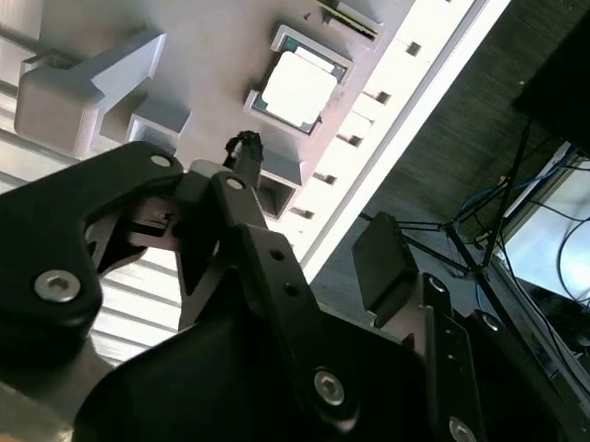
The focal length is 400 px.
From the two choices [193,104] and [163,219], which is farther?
[193,104]

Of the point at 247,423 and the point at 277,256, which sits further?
the point at 277,256

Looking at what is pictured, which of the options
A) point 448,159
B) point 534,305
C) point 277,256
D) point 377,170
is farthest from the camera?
point 448,159

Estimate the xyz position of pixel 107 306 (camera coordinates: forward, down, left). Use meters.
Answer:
(0.411, 0.090, 0.197)

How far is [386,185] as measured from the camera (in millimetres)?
1309

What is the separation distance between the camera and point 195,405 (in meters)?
0.060

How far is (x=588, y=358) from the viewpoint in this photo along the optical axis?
1.701 m

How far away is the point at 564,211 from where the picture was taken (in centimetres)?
123.1

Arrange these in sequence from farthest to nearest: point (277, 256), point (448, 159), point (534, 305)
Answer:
point (448, 159), point (534, 305), point (277, 256)

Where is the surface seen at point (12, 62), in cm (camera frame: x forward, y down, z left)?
(27.7, -11.4, 20.3)

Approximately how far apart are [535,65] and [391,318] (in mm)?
1262

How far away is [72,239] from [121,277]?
34.9 centimetres

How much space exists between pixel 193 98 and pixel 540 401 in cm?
27.3

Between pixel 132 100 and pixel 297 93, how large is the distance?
0.124 meters

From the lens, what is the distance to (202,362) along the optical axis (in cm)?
6.7

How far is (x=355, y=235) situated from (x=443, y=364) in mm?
1349

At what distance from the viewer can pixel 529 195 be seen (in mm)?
1141

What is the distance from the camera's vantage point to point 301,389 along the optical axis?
0.063 meters

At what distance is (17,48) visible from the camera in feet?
0.893

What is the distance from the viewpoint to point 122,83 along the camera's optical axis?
0.216 metres

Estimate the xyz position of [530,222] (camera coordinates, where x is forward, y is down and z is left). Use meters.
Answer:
(1.246, 0.005, -0.740)

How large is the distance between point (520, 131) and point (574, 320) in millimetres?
930

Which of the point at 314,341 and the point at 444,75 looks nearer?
the point at 314,341
